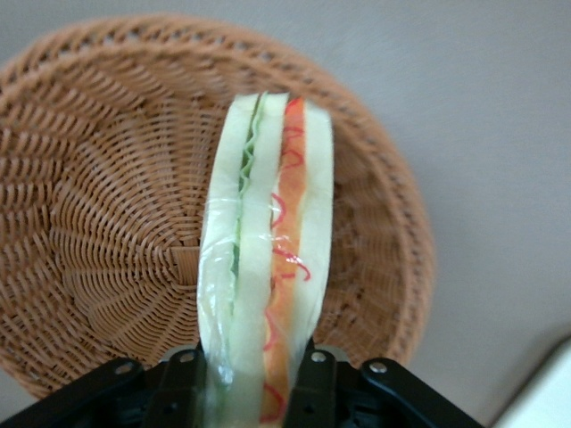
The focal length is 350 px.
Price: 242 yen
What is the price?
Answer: The price is 242 yen.
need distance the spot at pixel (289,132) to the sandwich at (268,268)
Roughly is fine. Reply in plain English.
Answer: About 6 centimeters, straight-line.
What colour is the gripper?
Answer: The gripper is black.
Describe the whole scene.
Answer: A wrapped sandwich with green and orange fillings and red squiggles is held between black gripper jaws. Behind it is a round brown wicker basket on a plain grey surface. Part of a pale object shows in the bottom right corner.
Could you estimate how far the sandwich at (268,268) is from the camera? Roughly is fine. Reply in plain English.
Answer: It's about 13 centimeters away.
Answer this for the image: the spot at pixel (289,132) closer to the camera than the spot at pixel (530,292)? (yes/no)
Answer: Yes.
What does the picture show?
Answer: A black gripper holds a plastic-wrapped sandwich over a round woven basket.
